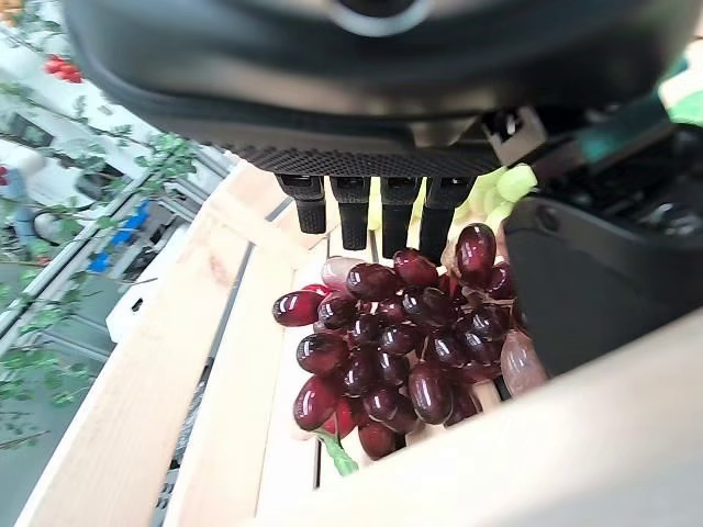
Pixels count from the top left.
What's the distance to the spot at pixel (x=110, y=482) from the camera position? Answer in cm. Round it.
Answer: 18 cm
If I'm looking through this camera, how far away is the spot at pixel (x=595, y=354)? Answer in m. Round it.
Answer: 0.07 m
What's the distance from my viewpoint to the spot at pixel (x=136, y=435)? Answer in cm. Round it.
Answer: 21 cm
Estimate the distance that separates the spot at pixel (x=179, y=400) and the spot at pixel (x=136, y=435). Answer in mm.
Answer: 33 mm
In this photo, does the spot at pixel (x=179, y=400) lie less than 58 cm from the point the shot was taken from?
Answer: yes
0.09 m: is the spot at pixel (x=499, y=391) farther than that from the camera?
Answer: yes
